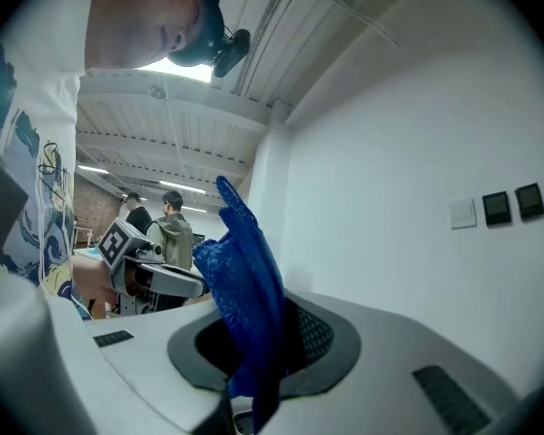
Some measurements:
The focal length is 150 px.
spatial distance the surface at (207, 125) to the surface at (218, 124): 21.0 centimeters
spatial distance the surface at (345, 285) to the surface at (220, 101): 233.1 centimeters
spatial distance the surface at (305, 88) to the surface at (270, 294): 226.7 centimeters
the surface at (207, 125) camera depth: 219.0 centimeters
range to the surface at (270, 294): 7.9 centimeters
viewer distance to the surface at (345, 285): 68.2 centimeters
